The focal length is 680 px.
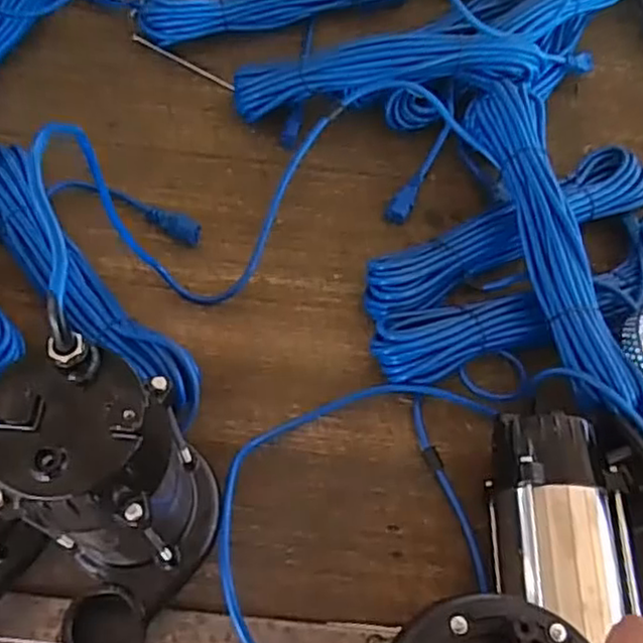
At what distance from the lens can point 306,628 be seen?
55.5cm

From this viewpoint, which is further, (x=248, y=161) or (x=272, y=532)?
(x=248, y=161)

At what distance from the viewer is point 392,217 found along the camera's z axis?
2.443ft

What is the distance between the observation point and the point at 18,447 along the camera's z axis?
0.338m

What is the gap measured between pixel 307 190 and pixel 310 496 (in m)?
0.339

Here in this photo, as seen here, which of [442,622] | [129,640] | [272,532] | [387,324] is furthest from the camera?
[387,324]

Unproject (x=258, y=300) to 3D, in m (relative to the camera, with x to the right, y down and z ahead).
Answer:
(-0.064, -0.021, 0.694)

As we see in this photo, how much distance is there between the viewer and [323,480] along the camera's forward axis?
2.007 feet

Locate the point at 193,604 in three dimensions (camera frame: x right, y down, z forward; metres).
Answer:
(-0.104, 0.228, 0.555)

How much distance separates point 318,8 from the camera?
879 mm

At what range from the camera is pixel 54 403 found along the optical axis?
35.7 cm

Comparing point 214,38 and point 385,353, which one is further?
point 214,38

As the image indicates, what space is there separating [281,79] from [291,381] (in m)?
0.351

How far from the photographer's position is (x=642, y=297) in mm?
664

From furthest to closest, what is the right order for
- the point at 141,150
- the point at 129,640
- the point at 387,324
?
the point at 141,150 > the point at 387,324 > the point at 129,640

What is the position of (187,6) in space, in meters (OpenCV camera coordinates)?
(-0.164, -0.387, 0.833)

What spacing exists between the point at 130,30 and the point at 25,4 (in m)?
0.125

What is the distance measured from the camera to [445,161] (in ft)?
2.591

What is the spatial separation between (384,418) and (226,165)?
0.339m

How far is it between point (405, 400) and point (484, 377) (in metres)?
0.085

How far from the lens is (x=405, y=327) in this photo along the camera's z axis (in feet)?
2.127

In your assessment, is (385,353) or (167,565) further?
(385,353)

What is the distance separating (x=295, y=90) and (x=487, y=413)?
0.412 metres
